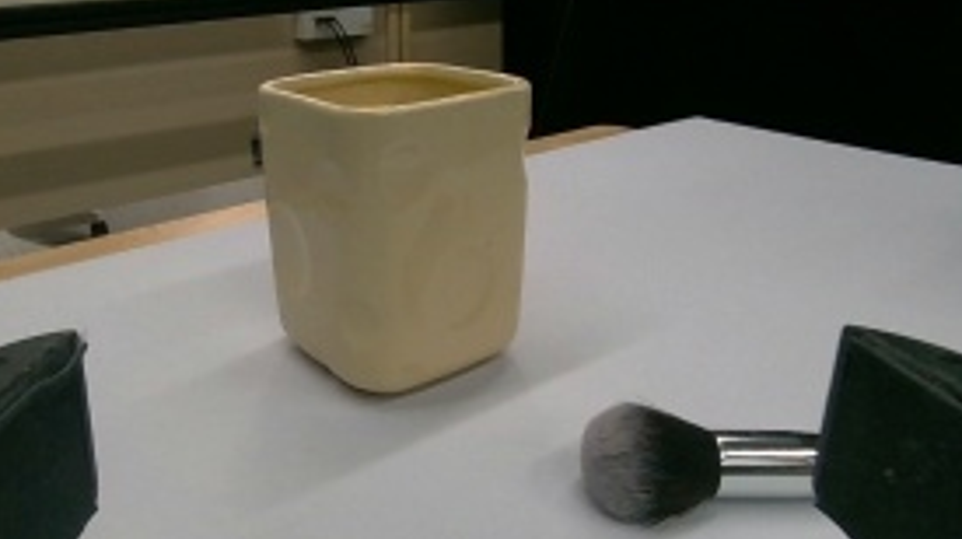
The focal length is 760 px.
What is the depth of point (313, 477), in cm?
25.0
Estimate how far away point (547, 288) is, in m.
0.375
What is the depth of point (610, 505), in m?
0.226
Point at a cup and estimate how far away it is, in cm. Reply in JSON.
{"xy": [393, 218], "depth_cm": 25.2}
